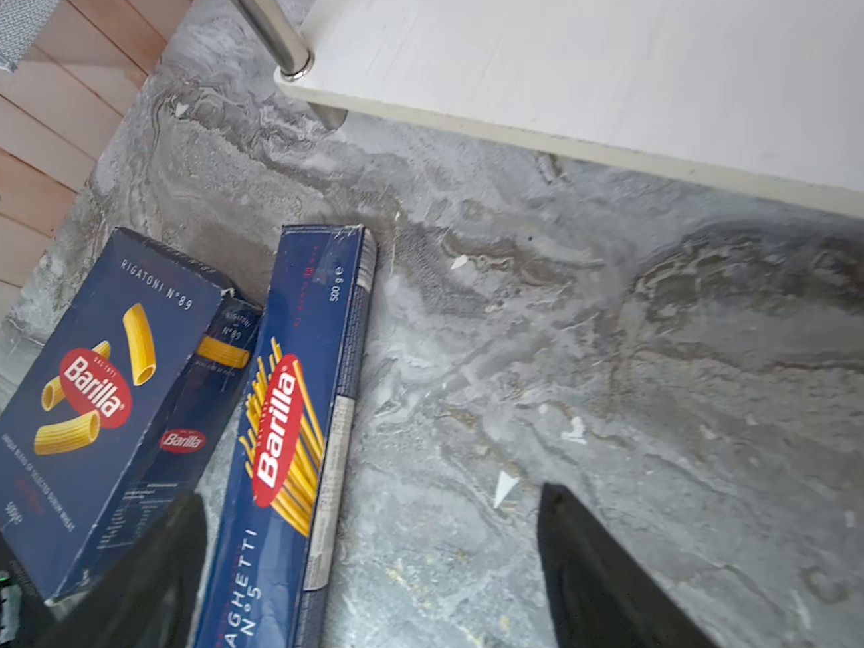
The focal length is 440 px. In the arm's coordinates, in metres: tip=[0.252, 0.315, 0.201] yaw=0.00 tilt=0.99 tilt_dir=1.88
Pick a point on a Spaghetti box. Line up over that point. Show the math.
Spaghetti box: pixel (291, 421)
Going straight down, the gripper lands at: (503, 498)
Gap right in the image ≈ -0.113 m
Gap up in the image ≈ 0.041 m
Image right, in the arm's axes = (cos(yaw), sin(yaw)) = (cos(0.00), sin(0.00)) = (1.000, 0.000)
Image up, in the arm's axes = (-sin(yaw), cos(yaw)) = (0.000, 1.000)
Move = gap right × image right + gap up × image up = -0.113 × (1.000, 0.000) + 0.041 × (0.000, 1.000) = (-0.113, 0.041) m
Target = tip + move = (0.252, 0.315) + (-0.113, 0.041) = (0.139, 0.356) m
Length of the move = √((-0.113)² + 0.041²) = 0.120 m
Already lined up (within 0.02 m)? 0.120 ≥ 0.02, so no
